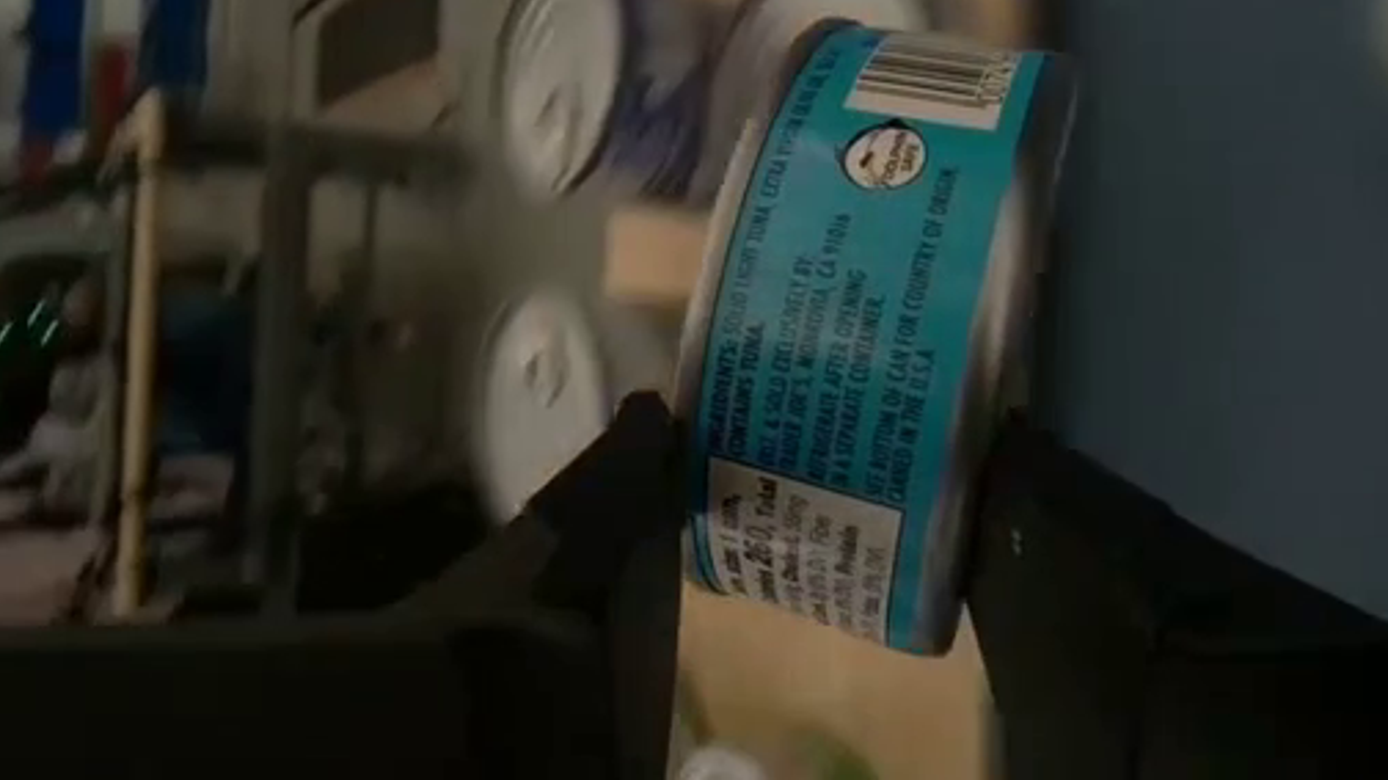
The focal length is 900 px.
Taking its longest dimension, the teal-labelled tin near 871,340 measures about 7 cm.
To fit around the teal-labelled tin near 871,340, the fingers should spread 3 cm.
The camera is separated from the teal-labelled tin near 871,340 by 9 cm.
